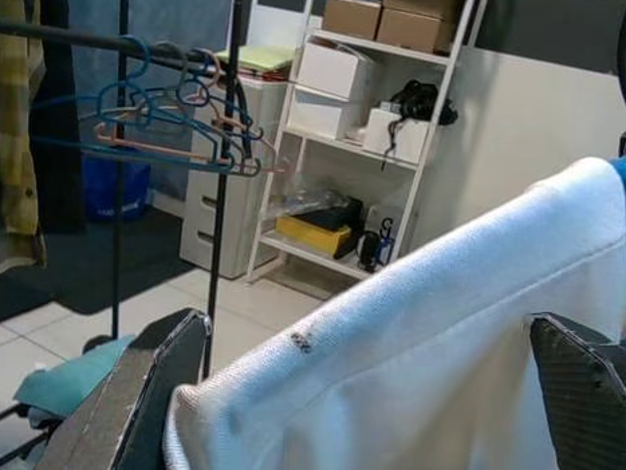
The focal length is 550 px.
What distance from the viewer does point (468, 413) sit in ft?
0.335

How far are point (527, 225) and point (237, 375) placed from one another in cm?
6.1

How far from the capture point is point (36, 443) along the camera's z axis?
1002 millimetres

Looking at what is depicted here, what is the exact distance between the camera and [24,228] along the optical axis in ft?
2.522

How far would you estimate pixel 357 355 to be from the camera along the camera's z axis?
0.090m

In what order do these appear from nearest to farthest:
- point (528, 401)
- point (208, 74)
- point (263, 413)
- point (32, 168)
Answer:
1. point (263, 413)
2. point (528, 401)
3. point (32, 168)
4. point (208, 74)

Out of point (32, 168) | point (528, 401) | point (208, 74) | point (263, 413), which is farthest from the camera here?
point (208, 74)

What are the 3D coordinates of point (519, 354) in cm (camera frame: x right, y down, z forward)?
(3.9, 2.3, 10.1)

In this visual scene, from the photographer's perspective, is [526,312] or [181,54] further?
[181,54]

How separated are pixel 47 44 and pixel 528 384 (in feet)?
2.751

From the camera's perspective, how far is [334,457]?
90 mm

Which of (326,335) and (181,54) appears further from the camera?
(181,54)

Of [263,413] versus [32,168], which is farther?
[32,168]

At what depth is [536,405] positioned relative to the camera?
0.100 meters

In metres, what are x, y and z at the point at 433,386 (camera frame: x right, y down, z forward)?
(0.022, 0.028, 0.099)

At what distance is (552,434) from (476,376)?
0.66 inches

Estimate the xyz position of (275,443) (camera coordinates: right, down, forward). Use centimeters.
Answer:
(-0.6, 3.2, 8.1)

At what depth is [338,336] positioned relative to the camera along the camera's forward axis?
0.287ft

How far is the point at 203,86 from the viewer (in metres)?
0.958

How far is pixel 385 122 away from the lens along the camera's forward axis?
5.702 feet

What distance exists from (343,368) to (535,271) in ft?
0.144

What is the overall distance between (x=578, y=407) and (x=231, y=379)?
55mm

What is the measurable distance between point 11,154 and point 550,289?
2.581ft
